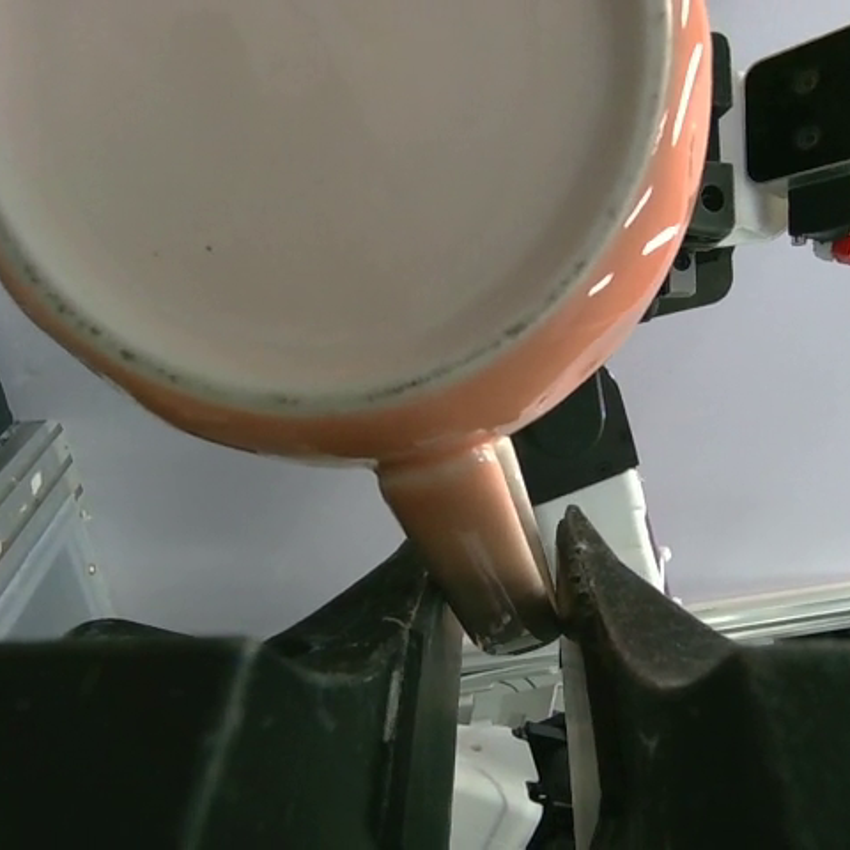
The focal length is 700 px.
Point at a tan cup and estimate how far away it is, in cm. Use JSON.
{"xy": [342, 231], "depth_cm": 7.3}
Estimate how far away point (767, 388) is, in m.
0.662
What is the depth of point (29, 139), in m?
0.072
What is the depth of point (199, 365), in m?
0.071
